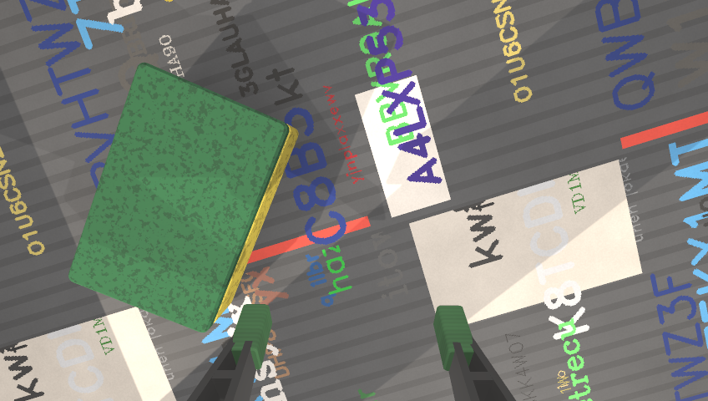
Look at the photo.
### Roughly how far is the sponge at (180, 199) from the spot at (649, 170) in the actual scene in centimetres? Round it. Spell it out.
twenty-one centimetres

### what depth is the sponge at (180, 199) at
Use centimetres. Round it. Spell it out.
thirteen centimetres

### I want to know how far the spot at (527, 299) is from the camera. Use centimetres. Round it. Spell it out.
sixteen centimetres

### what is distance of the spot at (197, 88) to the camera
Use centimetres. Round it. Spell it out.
twelve centimetres

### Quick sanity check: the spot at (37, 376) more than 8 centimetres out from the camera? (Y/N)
Y

